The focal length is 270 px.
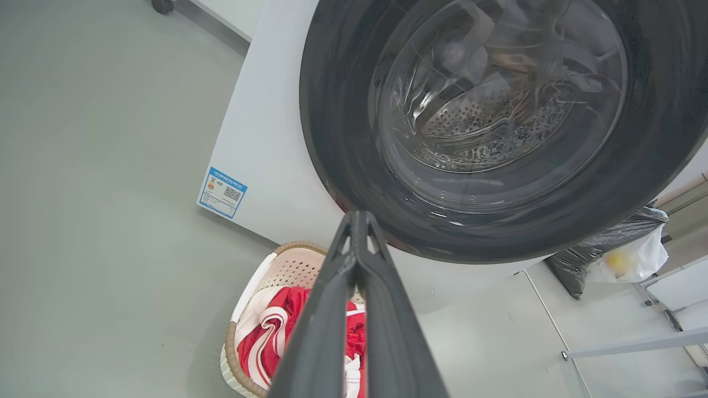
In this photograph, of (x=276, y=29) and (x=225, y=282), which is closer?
(x=276, y=29)

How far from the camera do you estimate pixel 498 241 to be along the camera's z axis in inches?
18.11

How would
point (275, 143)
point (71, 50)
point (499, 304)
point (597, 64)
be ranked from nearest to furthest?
point (597, 64) < point (275, 143) < point (71, 50) < point (499, 304)

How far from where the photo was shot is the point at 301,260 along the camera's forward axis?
493 millimetres

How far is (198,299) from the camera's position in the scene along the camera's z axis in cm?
47.0

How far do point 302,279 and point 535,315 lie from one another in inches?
47.23

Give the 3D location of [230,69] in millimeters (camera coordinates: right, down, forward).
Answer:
(-426, -492, 918)

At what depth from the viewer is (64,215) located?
0.416 meters

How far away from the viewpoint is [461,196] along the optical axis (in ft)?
1.478

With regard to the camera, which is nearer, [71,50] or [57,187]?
[57,187]

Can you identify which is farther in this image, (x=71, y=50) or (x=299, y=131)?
(x=71, y=50)

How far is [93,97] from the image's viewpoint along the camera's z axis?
0.561 meters

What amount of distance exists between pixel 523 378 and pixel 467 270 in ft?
2.157

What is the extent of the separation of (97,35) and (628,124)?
112.1cm

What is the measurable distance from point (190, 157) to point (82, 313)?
379 mm

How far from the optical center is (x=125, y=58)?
0.674m

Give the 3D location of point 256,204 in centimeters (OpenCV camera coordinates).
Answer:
(-18.4, -1.3, 50.9)

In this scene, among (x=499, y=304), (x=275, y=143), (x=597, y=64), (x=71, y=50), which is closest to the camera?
(x=597, y=64)

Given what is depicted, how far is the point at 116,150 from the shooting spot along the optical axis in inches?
20.86

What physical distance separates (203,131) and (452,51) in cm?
63.0

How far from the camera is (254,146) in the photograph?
0.424 metres

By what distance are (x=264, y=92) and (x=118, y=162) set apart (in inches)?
15.14

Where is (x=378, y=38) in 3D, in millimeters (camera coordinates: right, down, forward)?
(27, -194, 297)
